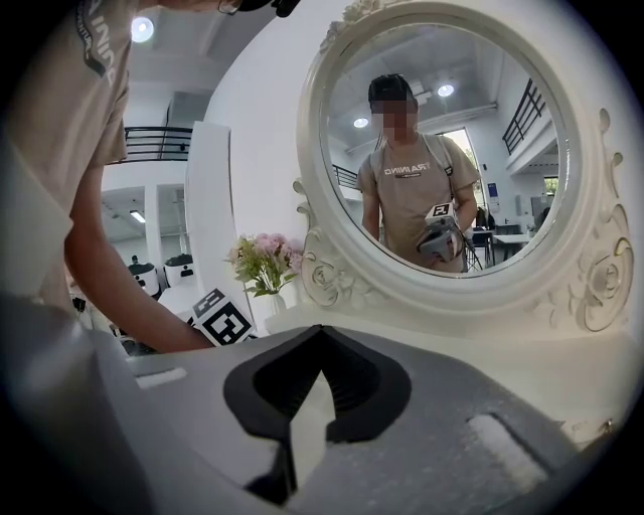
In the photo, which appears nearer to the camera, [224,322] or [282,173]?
[224,322]

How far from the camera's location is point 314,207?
306mm

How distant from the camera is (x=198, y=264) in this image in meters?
0.708

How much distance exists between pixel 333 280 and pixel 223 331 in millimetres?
216

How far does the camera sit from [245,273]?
1.343 feet

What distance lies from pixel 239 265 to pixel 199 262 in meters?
0.551

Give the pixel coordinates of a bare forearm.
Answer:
(111, 292)

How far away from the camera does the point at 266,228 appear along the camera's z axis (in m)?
0.563

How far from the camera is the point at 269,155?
0.470 m

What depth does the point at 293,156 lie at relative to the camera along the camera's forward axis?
1.253ft

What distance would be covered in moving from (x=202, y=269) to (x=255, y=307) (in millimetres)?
375

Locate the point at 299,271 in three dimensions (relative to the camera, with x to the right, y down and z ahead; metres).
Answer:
(-0.060, 0.043, 0.390)

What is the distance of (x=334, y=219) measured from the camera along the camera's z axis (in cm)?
28.0

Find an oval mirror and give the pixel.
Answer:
(453,151)

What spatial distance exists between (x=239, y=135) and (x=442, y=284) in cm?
107.1

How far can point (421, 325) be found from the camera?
212 millimetres

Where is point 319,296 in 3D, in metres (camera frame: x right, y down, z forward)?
(-0.007, 0.100, 0.358)

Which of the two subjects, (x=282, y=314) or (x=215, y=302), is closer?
(x=215, y=302)

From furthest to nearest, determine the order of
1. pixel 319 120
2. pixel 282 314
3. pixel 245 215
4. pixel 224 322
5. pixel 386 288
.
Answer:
pixel 245 215
pixel 282 314
pixel 319 120
pixel 386 288
pixel 224 322
